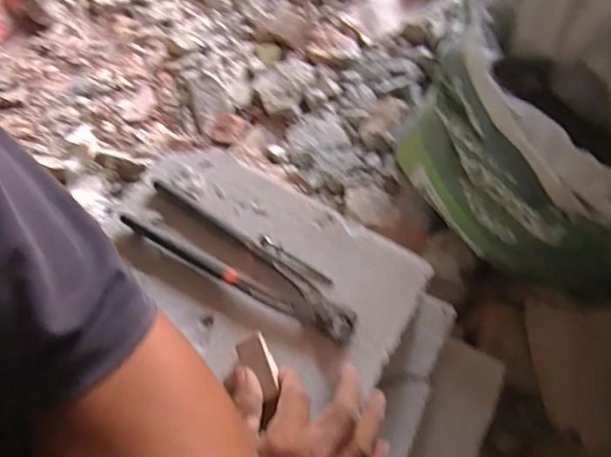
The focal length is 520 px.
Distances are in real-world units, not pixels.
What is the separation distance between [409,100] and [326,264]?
1.415 feet

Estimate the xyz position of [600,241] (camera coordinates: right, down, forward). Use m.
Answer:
(0.294, 0.013, 0.516)

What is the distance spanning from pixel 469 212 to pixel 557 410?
0.808ft

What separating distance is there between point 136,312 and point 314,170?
54.3cm

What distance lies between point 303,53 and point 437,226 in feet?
1.213

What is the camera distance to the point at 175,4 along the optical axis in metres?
0.939

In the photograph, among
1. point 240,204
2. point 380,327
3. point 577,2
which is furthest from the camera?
point 577,2

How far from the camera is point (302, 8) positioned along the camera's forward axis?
2.919 feet

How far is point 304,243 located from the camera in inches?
17.81

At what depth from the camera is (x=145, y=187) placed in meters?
0.482

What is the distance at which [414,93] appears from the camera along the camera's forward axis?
0.784 m

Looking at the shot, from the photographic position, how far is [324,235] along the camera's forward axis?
0.458m

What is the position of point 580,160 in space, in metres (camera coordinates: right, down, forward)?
(0.266, -0.066, 0.502)

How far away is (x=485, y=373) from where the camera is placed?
0.551m

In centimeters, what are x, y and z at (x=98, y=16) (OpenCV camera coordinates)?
(-37.7, -38.8, 94.4)

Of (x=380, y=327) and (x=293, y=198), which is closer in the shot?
(x=380, y=327)

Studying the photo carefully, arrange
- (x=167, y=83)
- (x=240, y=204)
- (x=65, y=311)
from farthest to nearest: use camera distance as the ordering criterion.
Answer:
(x=167, y=83) > (x=240, y=204) > (x=65, y=311)

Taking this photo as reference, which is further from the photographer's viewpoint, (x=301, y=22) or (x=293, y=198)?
(x=301, y=22)

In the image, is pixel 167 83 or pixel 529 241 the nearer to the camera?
pixel 529 241

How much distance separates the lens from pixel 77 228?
244 millimetres

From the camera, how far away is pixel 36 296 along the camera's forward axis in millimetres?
207

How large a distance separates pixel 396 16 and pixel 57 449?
828mm

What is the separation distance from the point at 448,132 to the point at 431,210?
0.125 meters
